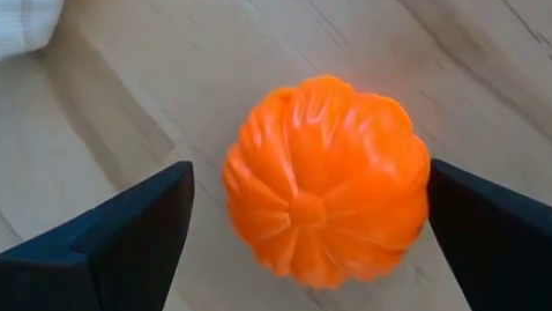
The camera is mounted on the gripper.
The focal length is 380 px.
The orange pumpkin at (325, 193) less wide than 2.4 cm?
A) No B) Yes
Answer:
A
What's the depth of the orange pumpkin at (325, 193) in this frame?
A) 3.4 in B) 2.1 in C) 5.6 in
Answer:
A
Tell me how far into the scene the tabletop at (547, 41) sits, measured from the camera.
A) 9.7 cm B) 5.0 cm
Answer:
A
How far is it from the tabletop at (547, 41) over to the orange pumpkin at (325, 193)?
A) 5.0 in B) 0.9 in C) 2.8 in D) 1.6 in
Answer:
C
